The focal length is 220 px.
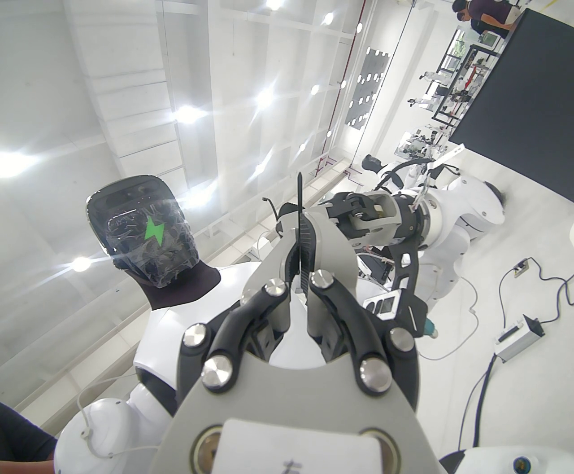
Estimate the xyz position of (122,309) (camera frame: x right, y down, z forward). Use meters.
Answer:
(-2.777, 1.336, 3.176)

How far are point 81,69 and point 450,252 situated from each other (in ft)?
10.911

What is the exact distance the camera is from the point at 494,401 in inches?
40.35

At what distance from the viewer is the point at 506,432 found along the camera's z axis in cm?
85.2

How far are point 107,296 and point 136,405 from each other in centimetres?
369.4

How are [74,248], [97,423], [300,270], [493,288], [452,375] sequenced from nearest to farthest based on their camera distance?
[300,270] < [97,423] < [452,375] < [493,288] < [74,248]

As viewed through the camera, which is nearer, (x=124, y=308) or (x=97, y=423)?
(x=97, y=423)

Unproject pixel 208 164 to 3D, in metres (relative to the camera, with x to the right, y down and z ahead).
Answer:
(-1.497, -1.048, 3.594)

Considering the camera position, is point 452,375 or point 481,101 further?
point 452,375

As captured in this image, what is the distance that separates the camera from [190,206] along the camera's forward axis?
3577 mm

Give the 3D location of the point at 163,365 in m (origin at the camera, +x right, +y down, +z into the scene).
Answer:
(-0.206, 0.216, 0.311)

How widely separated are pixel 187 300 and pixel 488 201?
48.7 centimetres

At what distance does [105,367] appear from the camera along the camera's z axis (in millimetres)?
2617

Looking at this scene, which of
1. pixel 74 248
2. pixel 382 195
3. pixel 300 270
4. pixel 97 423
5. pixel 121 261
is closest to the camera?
pixel 300 270

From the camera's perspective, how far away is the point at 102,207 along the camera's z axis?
0.364 metres

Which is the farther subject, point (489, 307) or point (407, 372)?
point (489, 307)

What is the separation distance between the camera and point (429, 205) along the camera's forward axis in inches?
9.18

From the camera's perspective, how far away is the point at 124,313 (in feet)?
10.585

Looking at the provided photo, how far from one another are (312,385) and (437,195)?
10.07 inches

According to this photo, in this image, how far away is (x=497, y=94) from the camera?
1.115m

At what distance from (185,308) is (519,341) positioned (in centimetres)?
159.6

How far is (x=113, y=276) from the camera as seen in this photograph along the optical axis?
9.404 feet

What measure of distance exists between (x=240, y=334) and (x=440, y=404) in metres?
2.008
